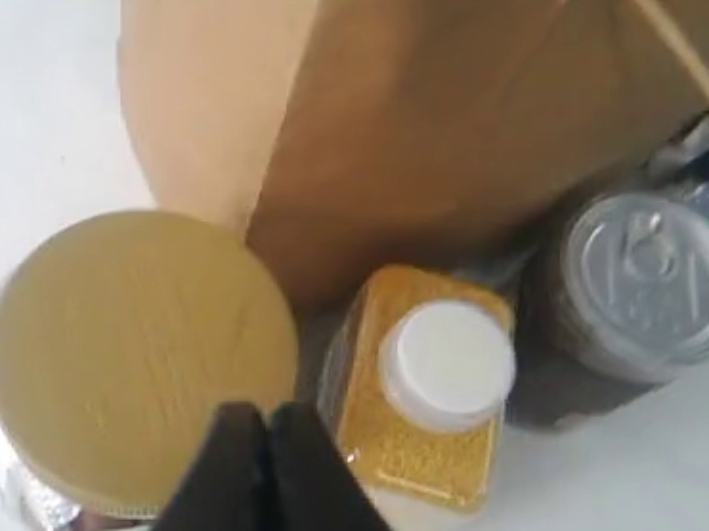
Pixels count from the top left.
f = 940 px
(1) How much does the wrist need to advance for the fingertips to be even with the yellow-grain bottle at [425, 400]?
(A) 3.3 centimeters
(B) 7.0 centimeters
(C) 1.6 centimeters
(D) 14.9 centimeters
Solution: (D)
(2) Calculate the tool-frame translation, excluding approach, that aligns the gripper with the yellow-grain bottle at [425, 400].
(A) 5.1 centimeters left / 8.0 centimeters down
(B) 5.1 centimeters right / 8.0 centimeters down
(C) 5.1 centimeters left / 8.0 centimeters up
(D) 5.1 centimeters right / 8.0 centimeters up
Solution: (B)
